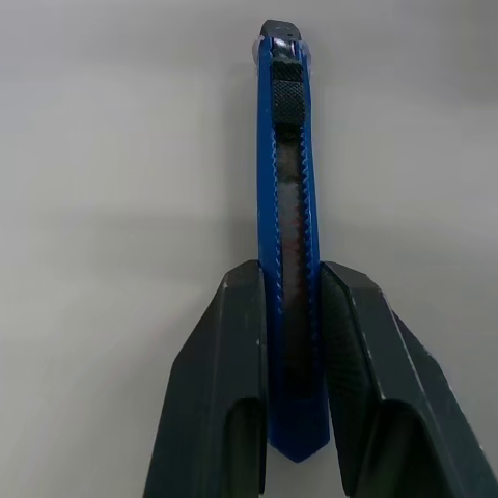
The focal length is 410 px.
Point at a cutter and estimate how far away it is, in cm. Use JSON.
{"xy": [287, 208], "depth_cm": 9.8}
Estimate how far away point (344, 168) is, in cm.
11.5
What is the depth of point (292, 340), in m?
0.09
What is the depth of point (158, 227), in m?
0.11
